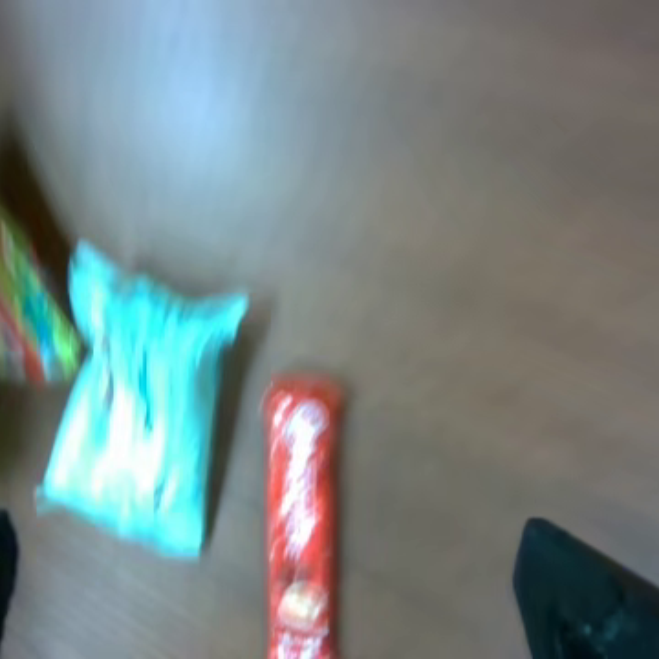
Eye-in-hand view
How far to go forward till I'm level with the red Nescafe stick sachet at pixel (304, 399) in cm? 14.3 centimetres
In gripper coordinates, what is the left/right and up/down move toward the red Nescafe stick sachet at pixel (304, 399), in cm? right by 1.6 centimetres; down by 6.0 centimetres
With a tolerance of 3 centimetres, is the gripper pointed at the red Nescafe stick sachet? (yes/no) no
